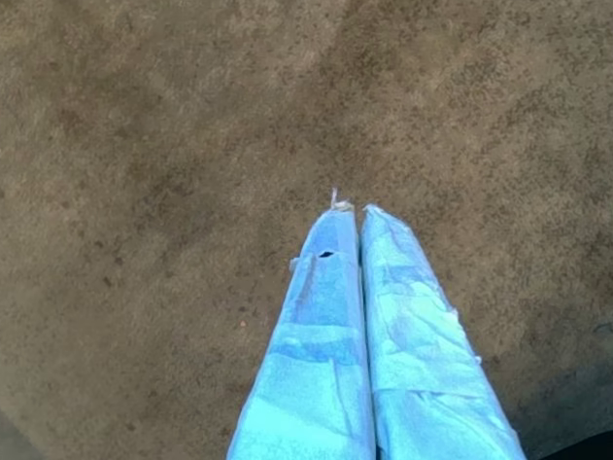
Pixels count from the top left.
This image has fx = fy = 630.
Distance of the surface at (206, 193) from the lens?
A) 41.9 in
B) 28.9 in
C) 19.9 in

C) 19.9 in

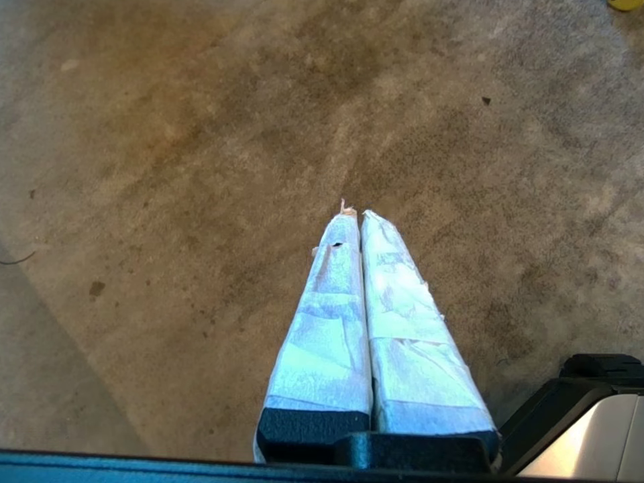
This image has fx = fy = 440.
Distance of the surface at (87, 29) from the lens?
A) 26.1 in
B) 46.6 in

A) 26.1 in

